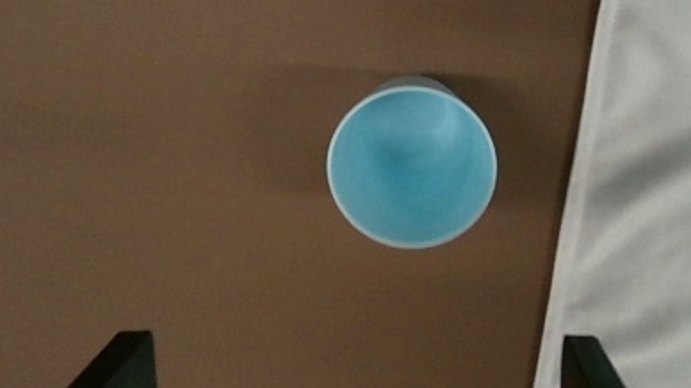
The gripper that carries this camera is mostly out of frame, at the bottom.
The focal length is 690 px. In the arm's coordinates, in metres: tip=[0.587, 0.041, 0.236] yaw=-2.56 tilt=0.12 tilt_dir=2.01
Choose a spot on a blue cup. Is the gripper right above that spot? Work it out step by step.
Blue cup: pixel (414, 166)
Where the gripper would land: (389, 138)
Gap right in the picture ~ 0.013 m
Gap up in the picture ~ -0.016 m
Picture right, in the arm's axes = (cos(yaw), sin(yaw)) = (cos(-2.56), sin(-2.56)) = (-0.836, -0.549)
Picture up, in the arm's axes = (-sin(yaw), cos(yaw)) = (0.549, -0.836)
Move = gap right * picture right + gap up * picture up = 0.013 * (-0.836, -0.549) + (-0.016) * (0.549, -0.836) = (-0.020, 0.006) m
New position = tip + move = (0.587, 0.041) + (-0.020, 0.006) = (0.567, 0.047) m
Distance to move = sqrt((-0.020)**2 + 0.006**2) = 0.021 m
Lined up (within 0.02 m)? 0.021 >= 0.02, so no
